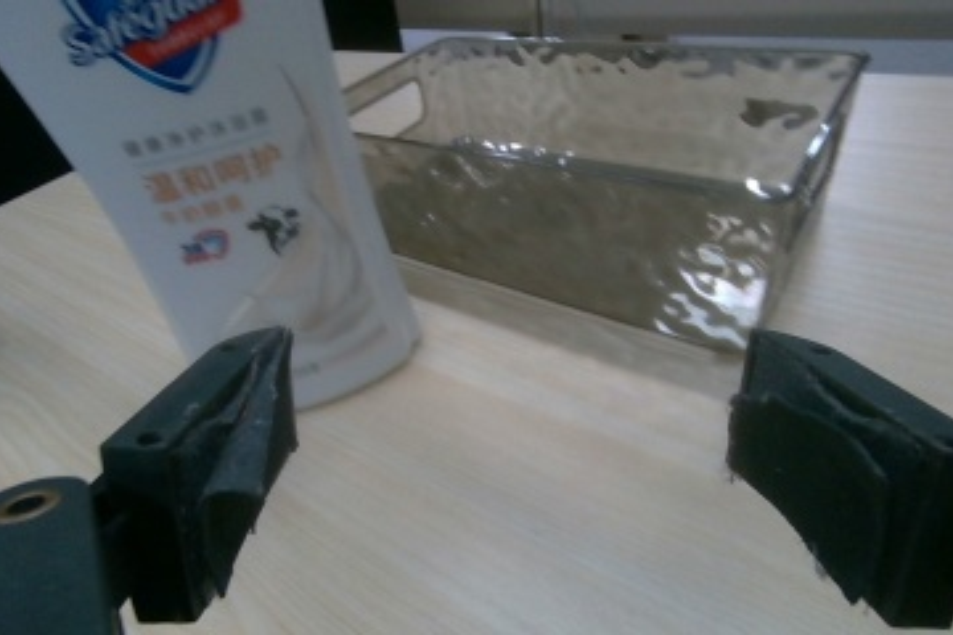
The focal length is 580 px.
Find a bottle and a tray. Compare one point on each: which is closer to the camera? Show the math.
Bottle: pixel (228, 170), depth ≈ 18.5 cm
Tray: pixel (639, 210), depth ≈ 22.1 cm
Compare the depths: 18.5 < 22.1
Answer: bottle
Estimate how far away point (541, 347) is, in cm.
26.1
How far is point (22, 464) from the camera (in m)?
0.259
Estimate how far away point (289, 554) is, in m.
0.204
